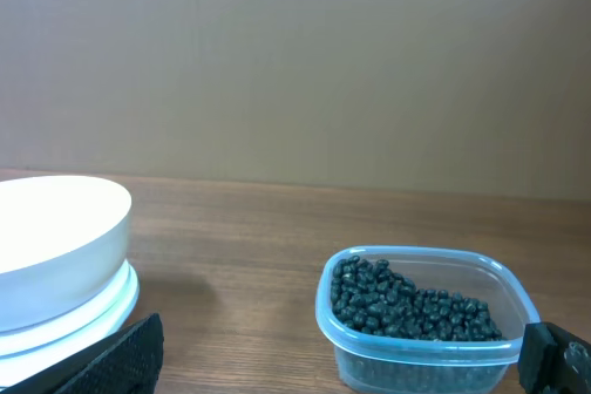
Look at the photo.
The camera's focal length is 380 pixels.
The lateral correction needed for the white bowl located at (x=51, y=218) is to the left.
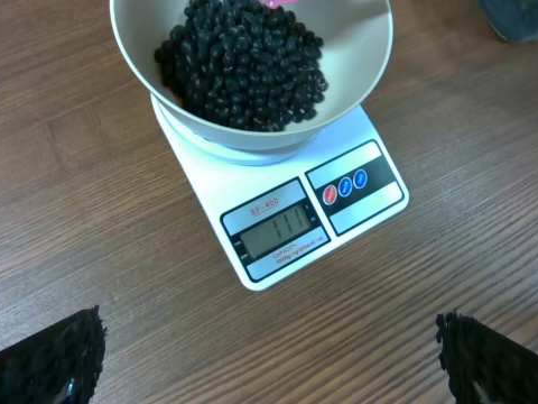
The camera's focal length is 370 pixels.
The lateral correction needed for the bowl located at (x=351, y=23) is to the right.
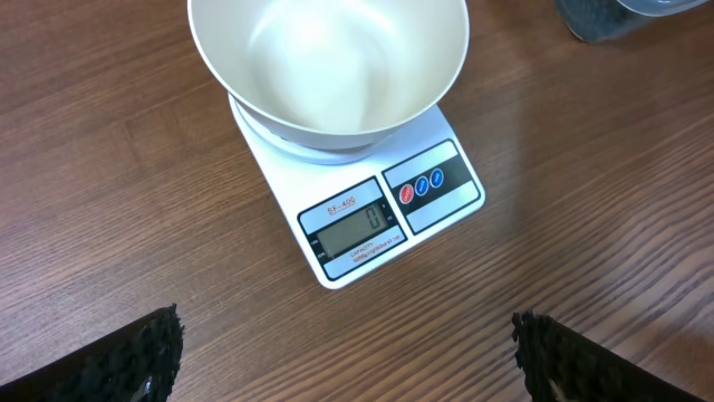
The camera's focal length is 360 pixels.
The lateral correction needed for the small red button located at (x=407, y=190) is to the right.
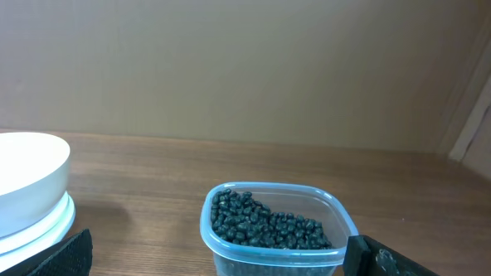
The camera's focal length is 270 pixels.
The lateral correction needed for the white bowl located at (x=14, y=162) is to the left.
